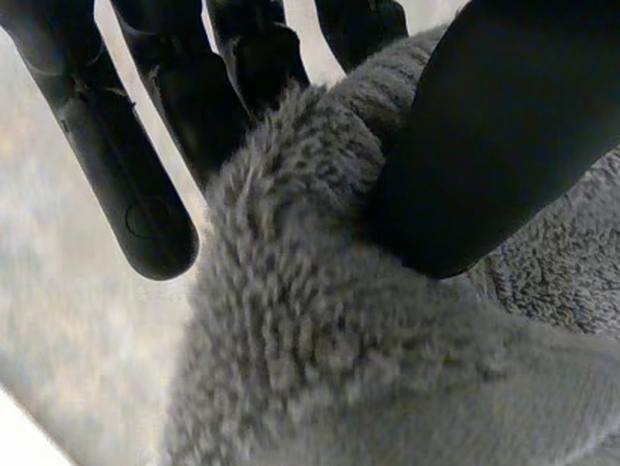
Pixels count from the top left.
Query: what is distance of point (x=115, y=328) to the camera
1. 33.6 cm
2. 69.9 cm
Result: 2.
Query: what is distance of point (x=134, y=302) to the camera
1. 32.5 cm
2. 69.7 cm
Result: 2.
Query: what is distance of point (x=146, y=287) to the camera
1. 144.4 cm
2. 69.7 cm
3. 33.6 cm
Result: 2.
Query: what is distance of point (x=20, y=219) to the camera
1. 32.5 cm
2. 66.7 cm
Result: 2.
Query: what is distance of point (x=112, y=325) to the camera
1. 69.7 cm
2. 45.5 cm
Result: 1.
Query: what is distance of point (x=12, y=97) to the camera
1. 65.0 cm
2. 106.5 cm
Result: 1.
